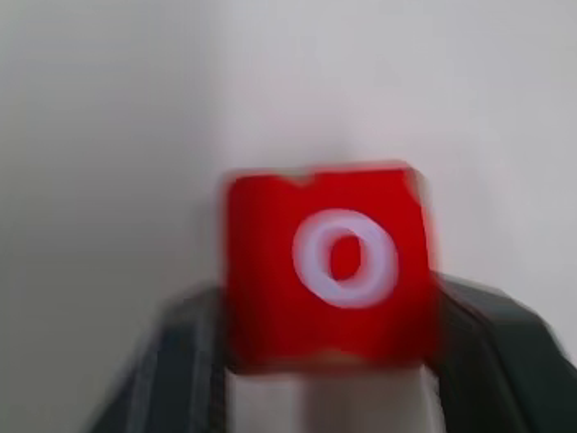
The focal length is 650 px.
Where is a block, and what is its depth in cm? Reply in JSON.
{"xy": [331, 289], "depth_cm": 9.3}
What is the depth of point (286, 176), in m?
0.104
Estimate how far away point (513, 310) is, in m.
0.079
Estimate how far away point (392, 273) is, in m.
0.094
